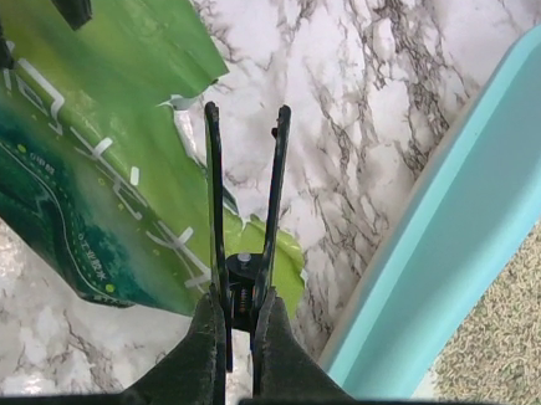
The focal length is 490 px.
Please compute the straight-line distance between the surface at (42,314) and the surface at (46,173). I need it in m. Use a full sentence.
The real-world distance between the surface at (42,314) and the surface at (46,173) is approximately 0.149 meters.
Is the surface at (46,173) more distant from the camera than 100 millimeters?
Yes
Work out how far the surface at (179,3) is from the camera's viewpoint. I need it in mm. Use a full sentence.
Looking through the camera, the surface at (179,3) is about 252 millimeters away.
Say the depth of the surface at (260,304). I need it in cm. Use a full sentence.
The camera sees the surface at (260,304) at a depth of 13.2 centimeters.
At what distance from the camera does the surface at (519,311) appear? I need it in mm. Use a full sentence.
The distance between the lens and the surface at (519,311) is 431 millimeters.
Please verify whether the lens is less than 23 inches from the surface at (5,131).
Yes
